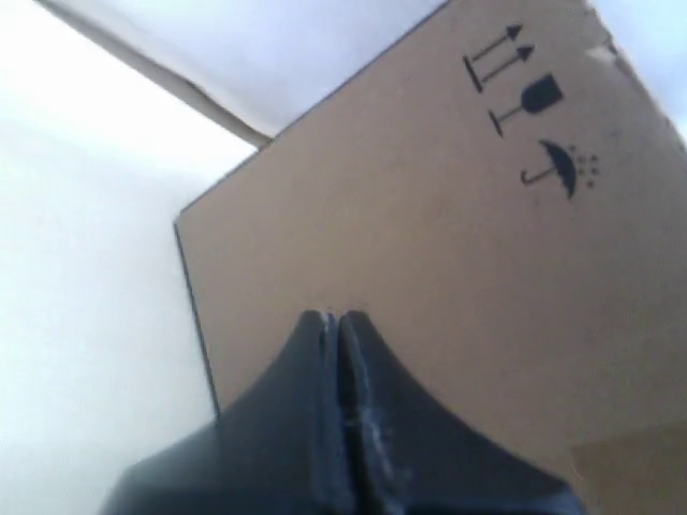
<question>What's the straight distance from pixel (35, 487) over to pixel (205, 403) in cm?</question>
<answer>7.3 cm</answer>
<question>Pixel (205, 403) is how far from the camera in cm?</question>
<answer>23.1 cm</answer>
<question>What's the depth of pixel (35, 487) in this frame in cm?</question>
<answer>16.7 cm</answer>
<question>Looking at this photo, what's the depth of pixel (28, 89) in cm?</question>
<answer>23.6 cm</answer>
